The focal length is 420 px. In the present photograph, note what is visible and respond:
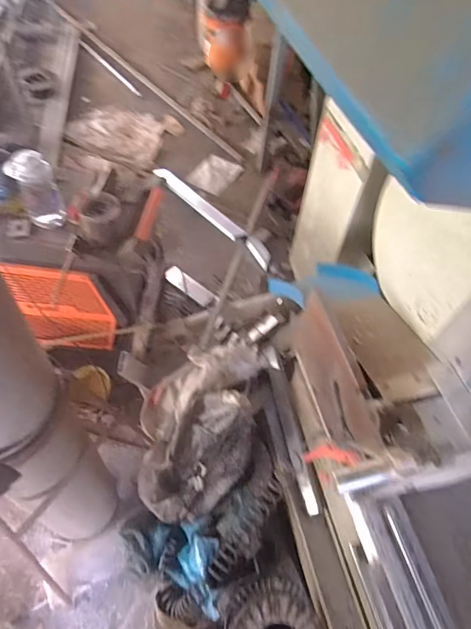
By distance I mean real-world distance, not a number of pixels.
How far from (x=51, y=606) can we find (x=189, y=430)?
2.228ft

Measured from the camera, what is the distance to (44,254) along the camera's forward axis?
1286 mm

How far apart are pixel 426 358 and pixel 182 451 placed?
2.560 feet

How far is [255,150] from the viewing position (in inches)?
106.58

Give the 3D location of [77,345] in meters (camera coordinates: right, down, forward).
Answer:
(-0.579, 0.113, 1.538)

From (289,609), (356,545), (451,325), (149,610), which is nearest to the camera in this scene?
(451,325)

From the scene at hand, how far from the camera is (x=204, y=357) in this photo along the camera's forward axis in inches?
55.45

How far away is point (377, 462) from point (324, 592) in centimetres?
75.9

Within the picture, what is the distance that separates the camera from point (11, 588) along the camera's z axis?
137.2 centimetres

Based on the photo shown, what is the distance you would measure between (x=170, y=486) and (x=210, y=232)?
4.115 feet

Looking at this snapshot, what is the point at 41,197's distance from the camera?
1.17 m

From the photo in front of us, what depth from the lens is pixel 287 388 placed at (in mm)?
1469

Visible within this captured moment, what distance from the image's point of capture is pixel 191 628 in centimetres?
129.3

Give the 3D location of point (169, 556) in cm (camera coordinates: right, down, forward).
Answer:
(-21.5, 78.9, 136.6)

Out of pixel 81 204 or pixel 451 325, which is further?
pixel 81 204

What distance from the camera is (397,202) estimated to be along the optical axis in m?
0.94

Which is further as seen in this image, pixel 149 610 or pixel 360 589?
pixel 149 610

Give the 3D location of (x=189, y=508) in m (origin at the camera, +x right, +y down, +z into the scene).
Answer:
(-0.150, 0.632, 1.358)

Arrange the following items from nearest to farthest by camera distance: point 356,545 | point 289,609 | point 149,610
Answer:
point 356,545
point 289,609
point 149,610

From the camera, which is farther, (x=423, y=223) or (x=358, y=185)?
(x=358, y=185)

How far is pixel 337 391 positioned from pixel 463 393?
0.25 meters

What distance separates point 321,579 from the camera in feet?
4.04

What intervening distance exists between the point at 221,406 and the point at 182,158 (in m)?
1.96
